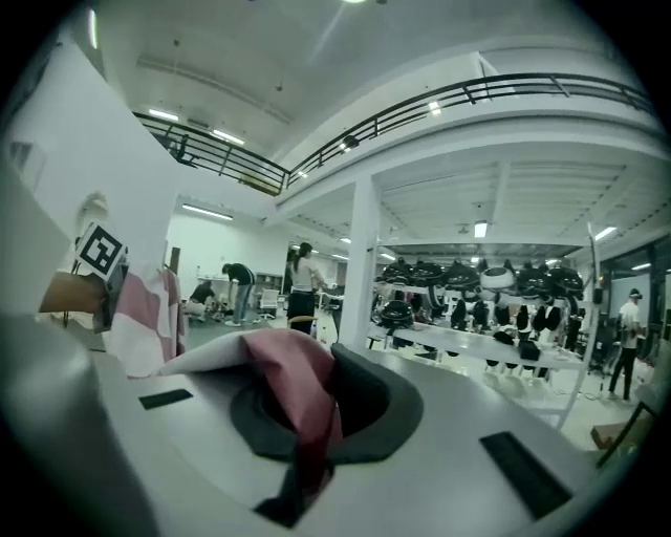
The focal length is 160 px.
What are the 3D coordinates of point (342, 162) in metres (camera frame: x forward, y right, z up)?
(1.906, 0.141, 1.360)

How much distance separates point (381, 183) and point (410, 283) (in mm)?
1245

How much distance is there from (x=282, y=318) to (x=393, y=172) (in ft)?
15.367

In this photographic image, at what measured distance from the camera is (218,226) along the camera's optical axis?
3702mm

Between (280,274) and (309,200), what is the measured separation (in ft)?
10.319

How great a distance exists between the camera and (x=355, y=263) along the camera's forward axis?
1.633m

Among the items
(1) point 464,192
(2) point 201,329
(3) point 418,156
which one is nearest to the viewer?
(3) point 418,156

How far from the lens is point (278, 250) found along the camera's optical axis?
5.010 m

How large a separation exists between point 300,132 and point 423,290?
504.8 cm

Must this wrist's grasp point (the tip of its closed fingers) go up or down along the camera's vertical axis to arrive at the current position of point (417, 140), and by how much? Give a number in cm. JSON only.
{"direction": "up", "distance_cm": 131.8}

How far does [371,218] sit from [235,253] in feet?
12.966

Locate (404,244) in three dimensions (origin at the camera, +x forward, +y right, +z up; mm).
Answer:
(1438, 691, 185)

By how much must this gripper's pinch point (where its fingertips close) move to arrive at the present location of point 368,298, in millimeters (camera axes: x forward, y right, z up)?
(1476, 382, -295)

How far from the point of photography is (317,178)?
2.335 metres

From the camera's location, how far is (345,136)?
252.3 centimetres

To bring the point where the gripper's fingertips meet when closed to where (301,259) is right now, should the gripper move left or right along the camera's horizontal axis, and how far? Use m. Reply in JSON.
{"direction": "left", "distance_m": 0.387}

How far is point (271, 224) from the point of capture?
13.629 feet

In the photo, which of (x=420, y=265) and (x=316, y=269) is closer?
(x=420, y=265)

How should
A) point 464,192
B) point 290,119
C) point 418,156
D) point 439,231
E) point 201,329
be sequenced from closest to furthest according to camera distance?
1. point 418,156
2. point 464,192
3. point 201,329
4. point 439,231
5. point 290,119

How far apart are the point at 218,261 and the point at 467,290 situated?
488.2 cm

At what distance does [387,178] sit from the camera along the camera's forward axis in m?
1.676

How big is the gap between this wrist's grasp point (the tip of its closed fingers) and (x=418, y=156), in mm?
1799

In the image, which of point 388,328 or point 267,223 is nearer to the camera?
point 388,328

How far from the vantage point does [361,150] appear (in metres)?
1.680

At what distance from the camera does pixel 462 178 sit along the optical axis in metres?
1.584

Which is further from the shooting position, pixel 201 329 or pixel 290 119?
pixel 290 119

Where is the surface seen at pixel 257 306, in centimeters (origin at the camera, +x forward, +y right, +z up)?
(441.1, -220.9, -126.6)
